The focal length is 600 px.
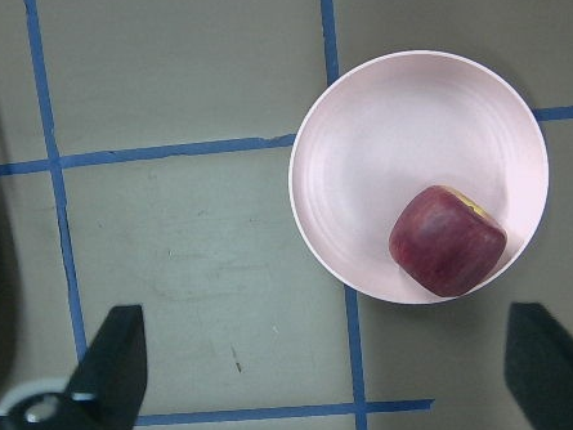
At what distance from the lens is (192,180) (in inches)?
19.51

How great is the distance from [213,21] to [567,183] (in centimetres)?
30.9

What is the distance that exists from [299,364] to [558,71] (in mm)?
318

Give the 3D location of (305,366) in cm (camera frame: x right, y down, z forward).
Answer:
(1.6, 12.9, 52.5)

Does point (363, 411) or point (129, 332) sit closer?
point (129, 332)

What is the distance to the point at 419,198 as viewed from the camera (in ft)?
1.449

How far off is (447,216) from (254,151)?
0.536ft

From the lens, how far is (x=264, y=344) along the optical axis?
0.522 meters

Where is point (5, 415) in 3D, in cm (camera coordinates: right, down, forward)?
(-4.6, 3.3, 10.0)

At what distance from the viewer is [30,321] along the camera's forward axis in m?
0.529

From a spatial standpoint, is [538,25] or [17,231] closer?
[538,25]

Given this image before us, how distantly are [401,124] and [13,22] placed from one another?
32.2 centimetres

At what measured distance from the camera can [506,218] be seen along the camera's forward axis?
47.5 centimetres

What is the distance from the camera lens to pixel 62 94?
486mm

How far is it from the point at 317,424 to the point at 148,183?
0.253 meters

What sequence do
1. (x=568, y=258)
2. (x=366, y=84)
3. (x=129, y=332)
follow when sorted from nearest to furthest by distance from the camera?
1. (x=129, y=332)
2. (x=366, y=84)
3. (x=568, y=258)

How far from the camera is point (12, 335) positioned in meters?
0.533

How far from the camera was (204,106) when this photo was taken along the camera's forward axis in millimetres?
482

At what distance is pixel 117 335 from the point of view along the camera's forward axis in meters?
0.128

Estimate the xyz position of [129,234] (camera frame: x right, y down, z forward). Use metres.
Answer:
(-0.132, 0.017, 0.508)

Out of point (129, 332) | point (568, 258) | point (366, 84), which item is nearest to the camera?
point (129, 332)

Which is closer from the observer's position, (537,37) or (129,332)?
(129,332)

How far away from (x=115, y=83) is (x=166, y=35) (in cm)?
5.7
